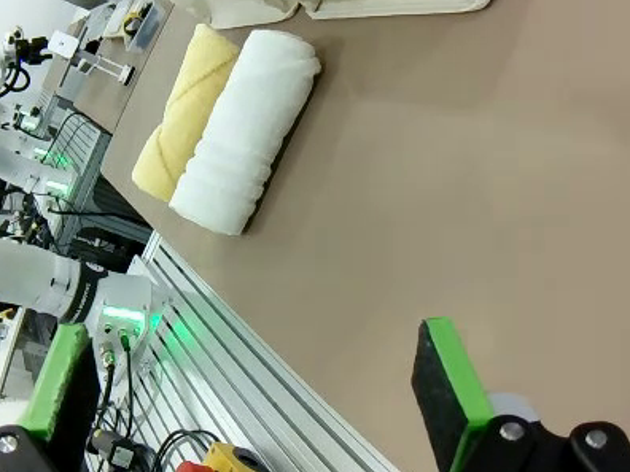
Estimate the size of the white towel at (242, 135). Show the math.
Actual span ~ 20.8 cm
Endpoints: (198, 225), (293, 35)
Span in pixels = sqrt((293 - 198)**2 + (225 - 35)**2) = 212 px
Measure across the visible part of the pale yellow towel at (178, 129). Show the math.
Actual span ~ 21.8 cm
Endpoints: (149, 195), (220, 35)
Span in pixels = sqrt((220 - 149)**2 + (195 - 35)**2) = 175 px
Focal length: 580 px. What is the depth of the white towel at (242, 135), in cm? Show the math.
Depth = focal length * actual span / span in pixels = 580 * 20.8 / 212 = 56.9 cm
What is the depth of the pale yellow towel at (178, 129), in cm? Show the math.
Depth = focal length * actual span / span in pixels = 580 * 21.8 / 175 = 72.3 cm
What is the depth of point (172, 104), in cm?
71.1
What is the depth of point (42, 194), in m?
2.087
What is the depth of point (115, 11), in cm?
260.0
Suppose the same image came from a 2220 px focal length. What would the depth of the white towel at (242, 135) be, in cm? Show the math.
Depth = focal length * actual span / span in pixels = 2220 * 20.8 / 212 = 217.8 cm
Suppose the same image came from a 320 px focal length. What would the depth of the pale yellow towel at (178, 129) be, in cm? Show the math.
Depth = focal length * actual span / span in pixels = 320 * 21.8 / 175 = 39.9 cm
